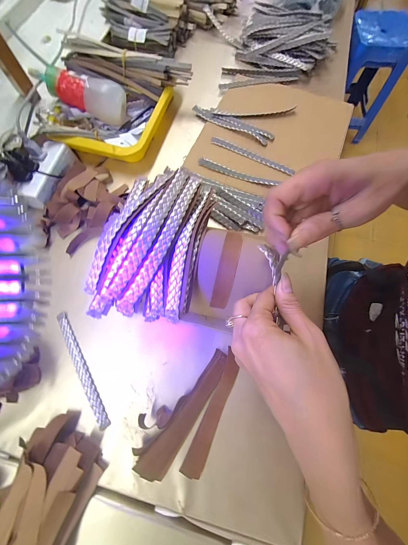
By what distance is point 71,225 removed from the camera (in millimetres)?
367

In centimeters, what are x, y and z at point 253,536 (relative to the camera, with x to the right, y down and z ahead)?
(5.8, 30.6, 24.8)

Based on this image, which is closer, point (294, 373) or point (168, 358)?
point (294, 373)

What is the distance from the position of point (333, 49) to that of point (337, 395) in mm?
707

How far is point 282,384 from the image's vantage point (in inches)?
5.87

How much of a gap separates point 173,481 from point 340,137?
61.5 cm

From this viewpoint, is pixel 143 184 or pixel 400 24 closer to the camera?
pixel 143 184

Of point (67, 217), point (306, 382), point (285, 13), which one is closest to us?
point (306, 382)

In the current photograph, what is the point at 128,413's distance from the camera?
0.285m

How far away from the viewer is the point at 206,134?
422 mm

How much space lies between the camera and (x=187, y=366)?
0.305 meters

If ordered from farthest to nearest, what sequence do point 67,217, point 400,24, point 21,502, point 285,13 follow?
point 400,24
point 285,13
point 67,217
point 21,502

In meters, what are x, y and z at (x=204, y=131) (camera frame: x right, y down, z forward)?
(0.001, -0.282, 0.425)

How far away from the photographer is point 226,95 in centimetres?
45.2

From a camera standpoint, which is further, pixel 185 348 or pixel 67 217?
pixel 67 217

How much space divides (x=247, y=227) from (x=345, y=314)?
0.224 m

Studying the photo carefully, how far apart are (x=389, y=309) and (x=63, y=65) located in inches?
26.77

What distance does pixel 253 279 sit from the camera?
0.765 feet

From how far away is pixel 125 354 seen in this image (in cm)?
31.0

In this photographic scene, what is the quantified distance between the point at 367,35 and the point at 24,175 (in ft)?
4.932

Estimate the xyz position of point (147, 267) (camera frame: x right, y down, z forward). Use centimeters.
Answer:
(-5.6, -0.5, 21.0)

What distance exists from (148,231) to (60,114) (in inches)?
15.09

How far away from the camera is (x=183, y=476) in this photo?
26.3cm
